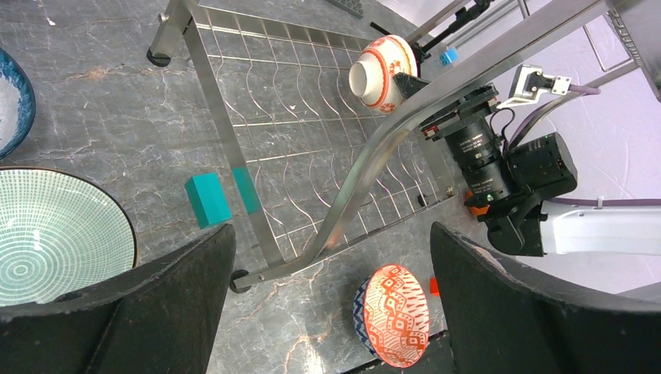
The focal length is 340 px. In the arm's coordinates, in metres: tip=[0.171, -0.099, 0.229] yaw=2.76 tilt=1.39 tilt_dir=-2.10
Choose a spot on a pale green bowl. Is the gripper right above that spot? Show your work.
Pale green bowl: at (47, 234)
Spot straight below the gripper: (177, 292)
Error right in the image ≈ -0.103 m
Error up in the image ≈ 0.026 m
Image right, in the arm's axes = (cos(yaw), sin(yaw)) = (cos(2.76), sin(2.76)) = (-0.928, 0.372)
Image up, in the arm's axes = (-sin(yaw), cos(yaw)) = (-0.372, -0.928)
Move = error right × image right + error up × image up = -0.103 × (-0.928, 0.372) + 0.026 × (-0.372, -0.928) = (0.086, -0.062) m
Target = tip + move = (0.171, -0.099) + (0.086, -0.062) = (0.257, -0.161) m
Length of the move = √(0.086² + (-0.062)²) = 0.106 m
Lined up (within 0.02 m)? 0.106 ≥ 0.02, so no
